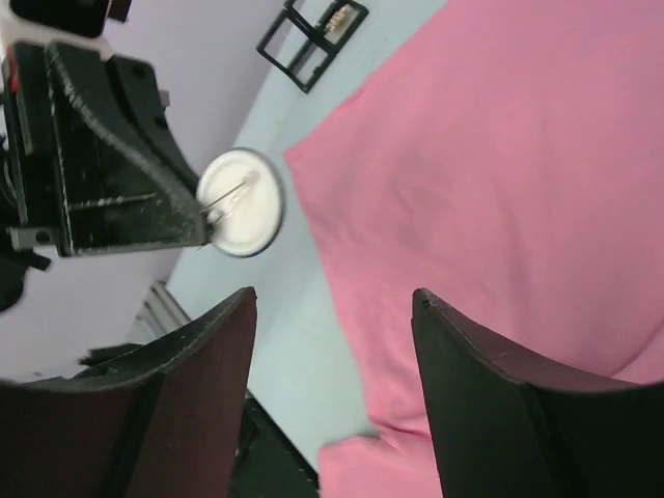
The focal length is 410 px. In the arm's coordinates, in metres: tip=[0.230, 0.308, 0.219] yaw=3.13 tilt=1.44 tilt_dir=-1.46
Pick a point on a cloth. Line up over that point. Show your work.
Cloth: pixel (488, 175)
Spot straight below the gripper: (527, 376)
Gap right in the image ~ 0.007 m (measured parallel to the ground, though from here the point appears left of the landing spot)
Gap up in the image ~ 0.165 m
Image right, in the arm's axes = (cos(yaw), sin(yaw)) = (cos(3.13), sin(3.13)) = (-1.000, 0.012)
Image up, in the arm's axes = (-sin(yaw), cos(yaw)) = (-0.012, -1.000)
Move = gap right * image right + gap up * image up = 0.007 * (-1.000, 0.012) + 0.165 * (-0.012, -1.000) = (-0.009, -0.165) m
Target = tip + move = (0.230, 0.308) + (-0.009, -0.165) = (0.221, 0.143) m
Length of the move = sqrt((-0.009)**2 + (-0.165)**2) = 0.165 m
Lined up to begin with (within 0.02 m)? 0.165 >= 0.02, so no
